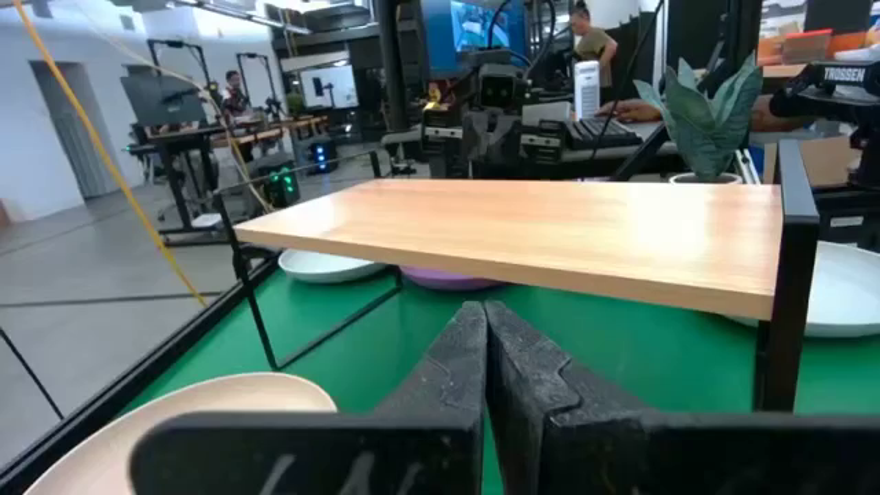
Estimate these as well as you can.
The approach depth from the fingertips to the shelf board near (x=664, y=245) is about 12.6 cm.
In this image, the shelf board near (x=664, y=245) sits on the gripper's right.
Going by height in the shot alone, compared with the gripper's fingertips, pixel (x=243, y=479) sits lower.
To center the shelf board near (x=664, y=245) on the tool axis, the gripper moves 10.7 cm right and 2.2 cm down.
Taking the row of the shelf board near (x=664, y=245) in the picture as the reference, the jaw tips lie below it.
